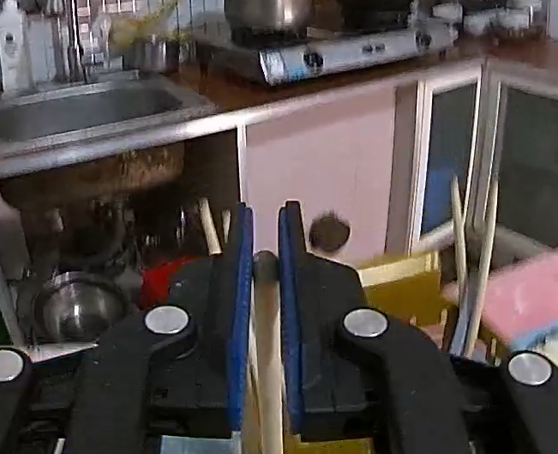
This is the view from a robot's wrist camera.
Let me know the depth of the spot at pixel [153, 144]. Measure in centimetres. -> Approximately 109.5cm.
I wonder if the spot at pixel [181, 354] is further away from the camera than the spot at pixel [477, 112]. True or false? -> False.
the stove at [333, 50] further from lens than the spot at pixel [165, 426]
True or false? -> True.
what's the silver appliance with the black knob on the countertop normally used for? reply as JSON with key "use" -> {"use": "cooking food"}
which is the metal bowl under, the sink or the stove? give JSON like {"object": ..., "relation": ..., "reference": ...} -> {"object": "metal bowl", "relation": "under", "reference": "sink"}
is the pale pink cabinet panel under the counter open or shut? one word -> shut
